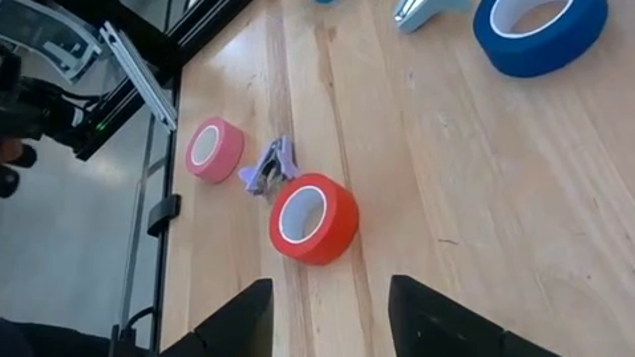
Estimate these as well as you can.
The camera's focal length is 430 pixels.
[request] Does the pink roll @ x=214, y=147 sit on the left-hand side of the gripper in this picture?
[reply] yes
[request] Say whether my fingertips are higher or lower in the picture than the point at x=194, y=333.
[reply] higher
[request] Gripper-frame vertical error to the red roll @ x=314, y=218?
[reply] 0.048 m down
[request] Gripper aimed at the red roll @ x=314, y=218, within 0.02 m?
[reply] no
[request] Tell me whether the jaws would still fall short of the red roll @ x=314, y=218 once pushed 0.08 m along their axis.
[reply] yes
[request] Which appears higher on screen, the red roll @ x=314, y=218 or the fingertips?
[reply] the red roll @ x=314, y=218
